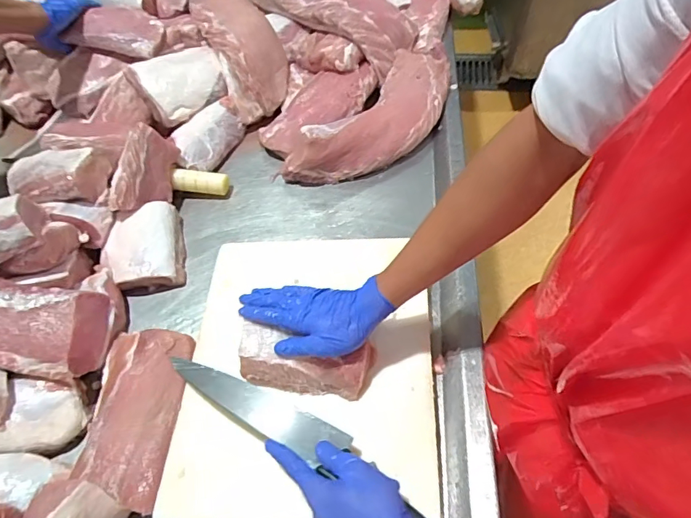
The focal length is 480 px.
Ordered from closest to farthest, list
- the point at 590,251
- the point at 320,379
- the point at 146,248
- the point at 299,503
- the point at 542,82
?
the point at 590,251, the point at 542,82, the point at 299,503, the point at 320,379, the point at 146,248

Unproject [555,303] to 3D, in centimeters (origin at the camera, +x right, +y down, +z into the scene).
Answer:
(15.5, 3.3, 35.1)

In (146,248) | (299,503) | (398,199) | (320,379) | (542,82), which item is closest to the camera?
(542,82)

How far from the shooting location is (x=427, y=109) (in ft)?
2.766

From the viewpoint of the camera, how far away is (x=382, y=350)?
58.9 cm

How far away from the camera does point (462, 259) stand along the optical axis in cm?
48.7

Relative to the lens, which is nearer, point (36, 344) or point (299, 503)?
point (299, 503)

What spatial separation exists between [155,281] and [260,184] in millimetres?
248

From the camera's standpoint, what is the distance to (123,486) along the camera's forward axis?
513mm

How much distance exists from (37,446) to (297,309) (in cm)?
34.1

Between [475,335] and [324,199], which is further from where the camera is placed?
[324,199]

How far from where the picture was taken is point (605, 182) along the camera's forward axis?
283 millimetres

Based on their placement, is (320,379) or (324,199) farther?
(324,199)

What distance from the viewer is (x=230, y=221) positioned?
782 millimetres

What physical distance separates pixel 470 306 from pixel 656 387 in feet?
1.218

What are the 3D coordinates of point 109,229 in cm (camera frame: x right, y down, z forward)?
(-36.5, -4.6, 73.5)

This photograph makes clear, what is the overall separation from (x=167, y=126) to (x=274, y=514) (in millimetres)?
677

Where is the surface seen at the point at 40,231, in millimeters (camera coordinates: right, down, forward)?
(-396, -36, 618)

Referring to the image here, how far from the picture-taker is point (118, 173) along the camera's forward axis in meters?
0.730

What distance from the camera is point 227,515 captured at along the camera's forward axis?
19.76 inches

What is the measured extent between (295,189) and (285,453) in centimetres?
46.0

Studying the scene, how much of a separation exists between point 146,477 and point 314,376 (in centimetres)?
21.2

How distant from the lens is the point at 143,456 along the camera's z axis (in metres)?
0.533
